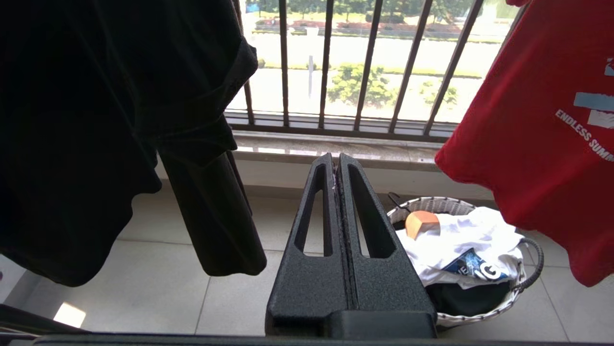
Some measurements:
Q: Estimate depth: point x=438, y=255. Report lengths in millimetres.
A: 796
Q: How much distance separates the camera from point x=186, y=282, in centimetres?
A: 104.3
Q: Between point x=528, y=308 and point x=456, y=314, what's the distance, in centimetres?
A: 56.5
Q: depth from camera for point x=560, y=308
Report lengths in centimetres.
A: 109.9
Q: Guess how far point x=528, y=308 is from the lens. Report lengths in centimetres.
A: 109.5
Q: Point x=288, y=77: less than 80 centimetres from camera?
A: No.
